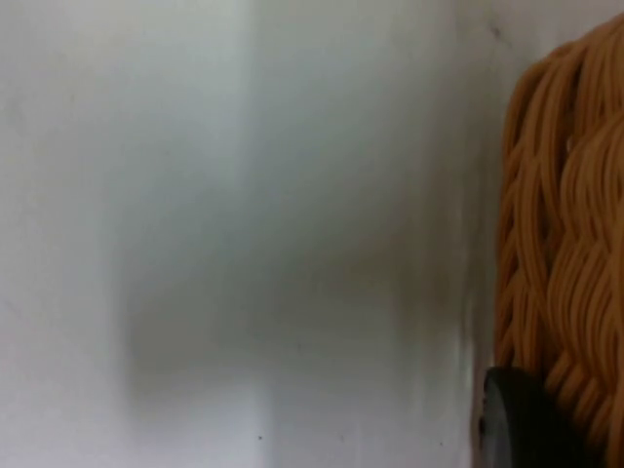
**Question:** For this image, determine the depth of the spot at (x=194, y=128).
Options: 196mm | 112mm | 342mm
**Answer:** 112mm

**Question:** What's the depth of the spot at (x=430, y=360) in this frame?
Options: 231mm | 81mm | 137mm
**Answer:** 137mm

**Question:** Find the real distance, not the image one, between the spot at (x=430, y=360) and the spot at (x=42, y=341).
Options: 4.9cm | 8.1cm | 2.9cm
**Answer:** 8.1cm

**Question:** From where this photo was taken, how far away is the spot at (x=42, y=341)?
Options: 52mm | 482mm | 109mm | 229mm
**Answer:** 109mm

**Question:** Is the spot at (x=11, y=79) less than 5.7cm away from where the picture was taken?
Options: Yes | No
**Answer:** No

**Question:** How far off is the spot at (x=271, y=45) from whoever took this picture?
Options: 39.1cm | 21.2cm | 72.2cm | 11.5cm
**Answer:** 11.5cm

